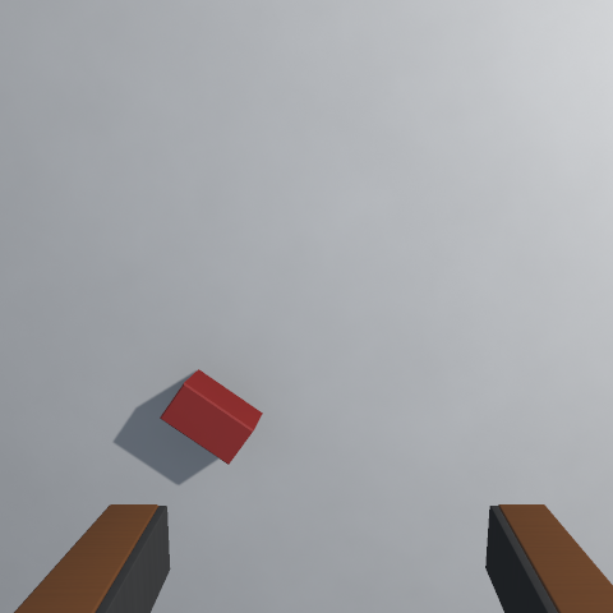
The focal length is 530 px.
Prompt: If the gripper were to line up with the block near x=212, y=416, would it shift left or right? Reply in plain English.
Response: Confirmed: left.

Prompt: Tell me how to nudge the arm so it's aiming right at the point at x=422, y=37. Reply in plain English.
Response: Just 5.0cm to the right and 15.4cm up.

Prompt: If the gripper were to line up with the point at x=305, y=466, would it shift left or right? Reply in plain English.
Response: Should be left.

Prompt: so is the point at x=63, y=328 left of the tool tip or what
Response: yes

